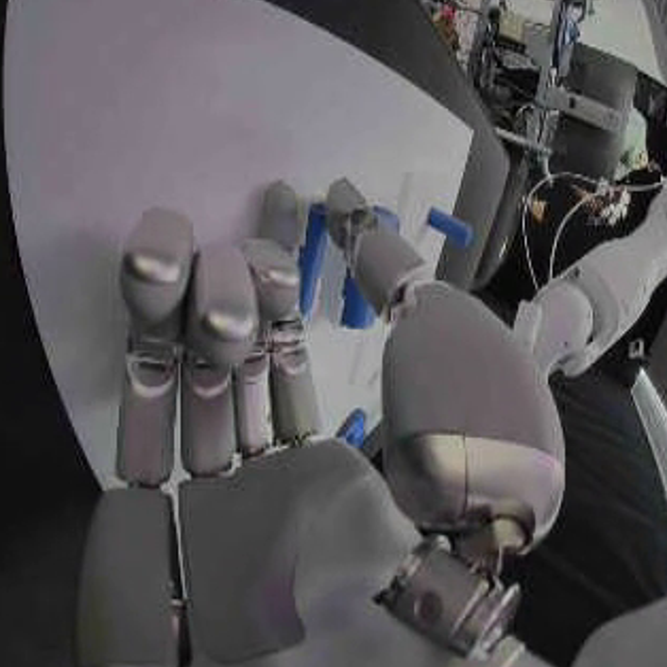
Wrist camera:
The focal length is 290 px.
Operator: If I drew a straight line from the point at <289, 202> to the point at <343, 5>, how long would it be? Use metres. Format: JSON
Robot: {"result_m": 0.083}
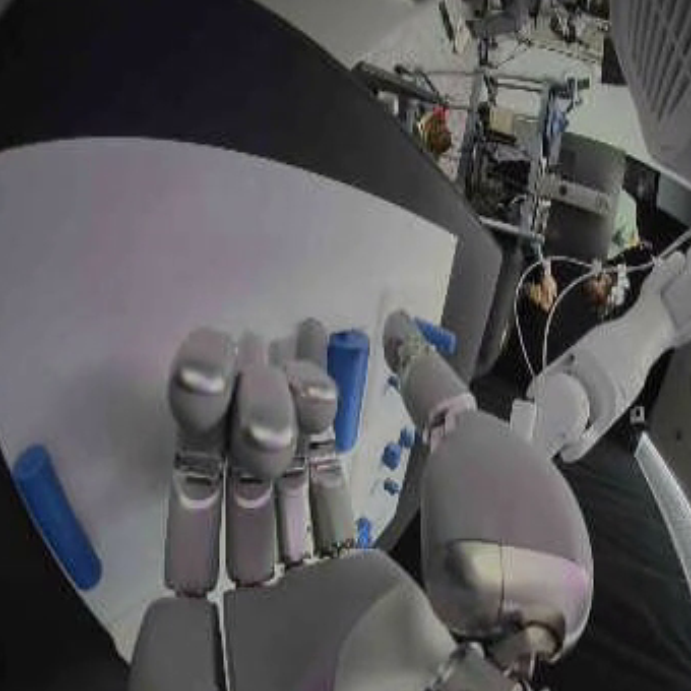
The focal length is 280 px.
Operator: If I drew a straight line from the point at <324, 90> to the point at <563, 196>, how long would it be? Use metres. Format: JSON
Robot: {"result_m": 1.185}
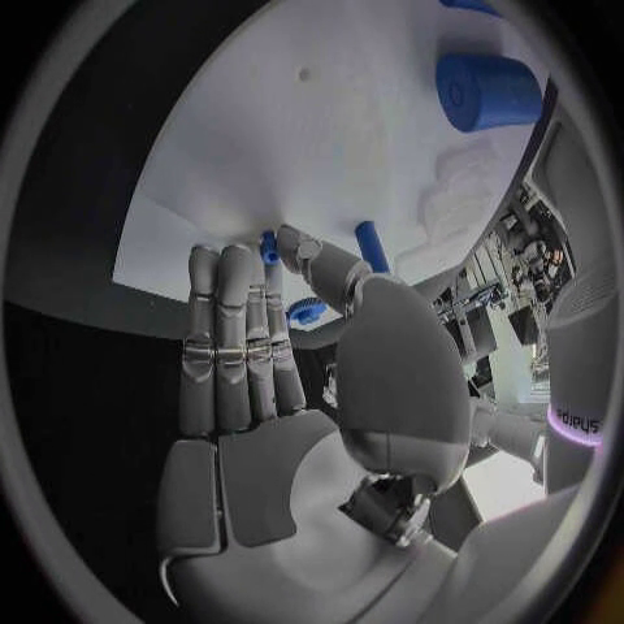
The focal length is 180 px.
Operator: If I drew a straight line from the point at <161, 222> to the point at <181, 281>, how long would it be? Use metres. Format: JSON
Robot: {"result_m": 0.071}
